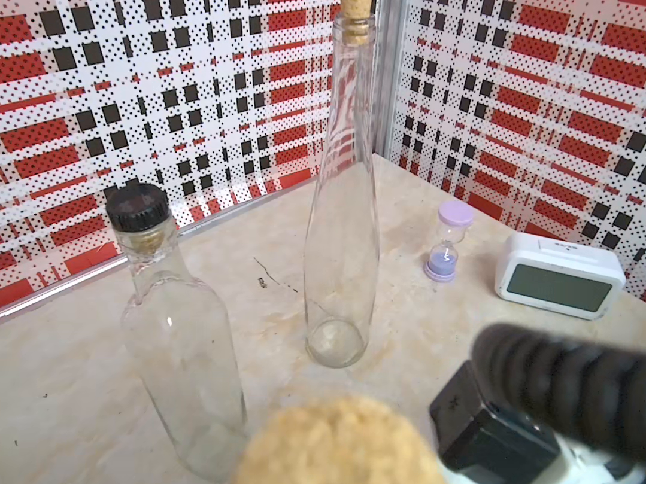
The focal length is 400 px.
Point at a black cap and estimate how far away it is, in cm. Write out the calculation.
Position in the image: (139, 204)
Edges: (131, 182), (144, 230)
Span in the image = √((144 − 131)² + (230 − 182)²) = 50 px
Physical span ≈ 2.6 cm
Distance from the camera = focal length × physical span ÷ span in the image = 400 × 2.6 ÷ 50 = 20.8 cm
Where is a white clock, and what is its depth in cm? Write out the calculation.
Position in the image: (558, 276)
Edges: (553, 310), (567, 242)
Span in the image = √((567 − 553)² + (310 − 242)²) = 69 px
Physical span ≈ 8.2 cm
Distance from the camera = focal length × physical span ÷ span in the image = 400 × 8.2 ÷ 69 = 47.5 cm
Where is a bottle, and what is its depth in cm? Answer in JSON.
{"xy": [342, 241], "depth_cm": 35.4}
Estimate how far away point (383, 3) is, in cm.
68.4
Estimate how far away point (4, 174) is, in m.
0.466
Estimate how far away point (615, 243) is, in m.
0.595
